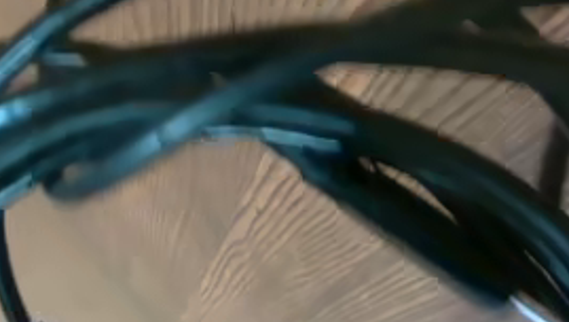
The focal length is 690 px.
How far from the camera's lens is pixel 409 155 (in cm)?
8.6

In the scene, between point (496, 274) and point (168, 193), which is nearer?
point (496, 274)

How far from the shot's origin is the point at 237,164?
1.340ft

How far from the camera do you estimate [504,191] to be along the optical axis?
0.290 ft

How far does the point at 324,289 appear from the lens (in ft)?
1.413

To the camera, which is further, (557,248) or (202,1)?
(202,1)

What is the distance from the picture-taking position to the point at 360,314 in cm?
41.5

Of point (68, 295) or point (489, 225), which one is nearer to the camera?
point (489, 225)

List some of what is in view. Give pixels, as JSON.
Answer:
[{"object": "cables", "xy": [295, 83]}]

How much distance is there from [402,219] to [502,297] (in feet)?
0.053

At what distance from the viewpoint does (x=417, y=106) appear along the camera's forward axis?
0.257 metres

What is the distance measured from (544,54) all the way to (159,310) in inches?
34.44

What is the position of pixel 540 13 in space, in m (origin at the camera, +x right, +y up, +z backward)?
(0.067, 0.040, -0.194)

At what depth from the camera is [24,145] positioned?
0.282ft

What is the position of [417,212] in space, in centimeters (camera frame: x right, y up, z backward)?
(1.6, -0.6, -9.3)

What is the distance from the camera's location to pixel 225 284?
594mm

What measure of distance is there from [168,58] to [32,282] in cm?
93.5
